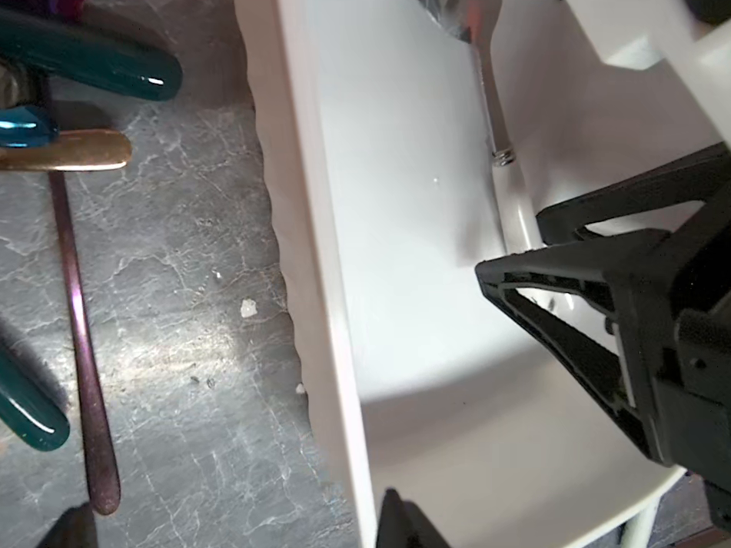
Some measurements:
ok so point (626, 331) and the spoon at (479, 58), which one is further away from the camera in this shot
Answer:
The more distant is the spoon at (479, 58).
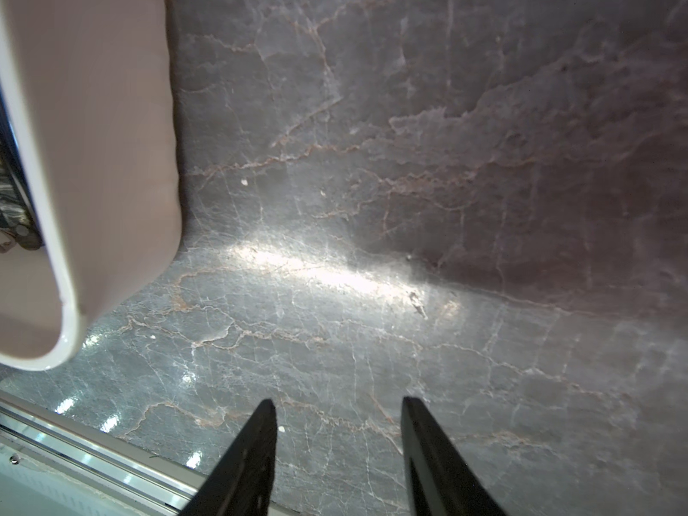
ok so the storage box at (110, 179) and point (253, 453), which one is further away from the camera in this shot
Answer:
The more distant is the storage box at (110, 179).
